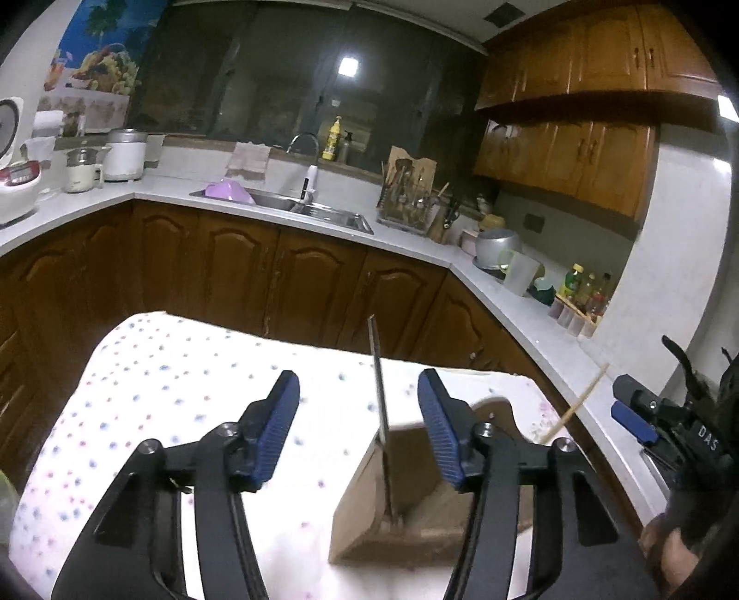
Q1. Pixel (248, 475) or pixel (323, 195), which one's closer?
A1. pixel (248, 475)

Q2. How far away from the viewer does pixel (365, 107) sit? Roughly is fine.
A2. 144 centimeters

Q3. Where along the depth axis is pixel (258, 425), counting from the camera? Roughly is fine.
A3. 8 centimeters

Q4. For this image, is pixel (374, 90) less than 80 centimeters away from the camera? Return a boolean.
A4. false

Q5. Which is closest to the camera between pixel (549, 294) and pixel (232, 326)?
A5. pixel (549, 294)

